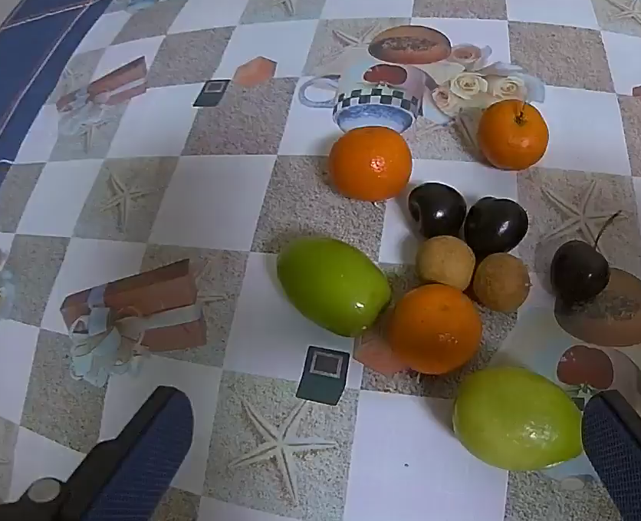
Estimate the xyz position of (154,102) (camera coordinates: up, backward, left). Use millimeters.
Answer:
(112, -312, 122)

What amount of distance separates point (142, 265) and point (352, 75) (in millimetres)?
170

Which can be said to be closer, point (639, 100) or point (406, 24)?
point (639, 100)

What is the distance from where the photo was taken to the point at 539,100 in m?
0.241

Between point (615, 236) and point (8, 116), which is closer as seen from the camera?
point (615, 236)

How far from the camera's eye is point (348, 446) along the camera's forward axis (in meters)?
0.190

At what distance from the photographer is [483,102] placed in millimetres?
249

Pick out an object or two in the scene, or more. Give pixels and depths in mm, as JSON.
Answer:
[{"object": "glossy checkered oilcloth", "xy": [428, 479], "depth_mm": 176}, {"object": "darker green oval fruit", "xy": [333, 284], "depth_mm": 191}, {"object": "pale green oval fruit", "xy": [517, 427], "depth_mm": 149}]

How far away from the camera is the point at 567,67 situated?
24.8 cm

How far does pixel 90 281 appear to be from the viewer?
25.9 cm

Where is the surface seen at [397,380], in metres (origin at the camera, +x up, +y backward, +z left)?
(-0.052, -0.197, -0.033)

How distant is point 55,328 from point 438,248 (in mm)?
224

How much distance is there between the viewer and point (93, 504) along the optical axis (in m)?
0.067

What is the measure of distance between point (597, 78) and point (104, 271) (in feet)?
1.056

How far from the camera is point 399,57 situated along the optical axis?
0.279 metres

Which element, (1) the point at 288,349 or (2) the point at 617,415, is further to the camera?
(1) the point at 288,349

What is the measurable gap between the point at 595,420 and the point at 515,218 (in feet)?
0.382

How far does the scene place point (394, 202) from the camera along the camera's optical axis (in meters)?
0.236
